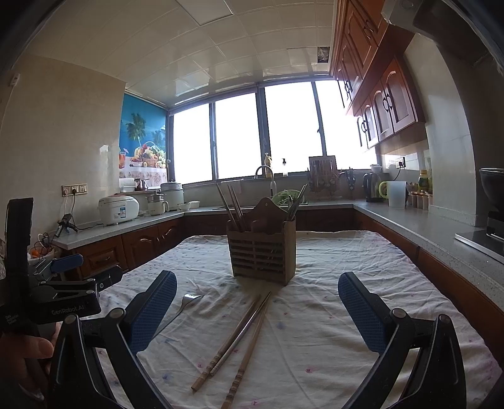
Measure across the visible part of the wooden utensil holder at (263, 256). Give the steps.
True size ≈ 15.4 cm
Opposite edges: (230, 255), (295, 252)
Apparent size = √((295 - 230)² + (255 - 252)²) = 65 px
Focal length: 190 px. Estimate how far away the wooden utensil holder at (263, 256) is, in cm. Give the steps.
Distance = focal length · true size / apparent size = 190 · 15.4 / 65 = 45.0 cm
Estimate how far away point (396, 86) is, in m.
0.708
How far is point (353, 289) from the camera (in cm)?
8.8
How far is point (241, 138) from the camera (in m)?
2.233
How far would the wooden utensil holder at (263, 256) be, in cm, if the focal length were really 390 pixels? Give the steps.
Distance = focal length · true size / apparent size = 390 · 15.4 / 65 = 92.4 cm
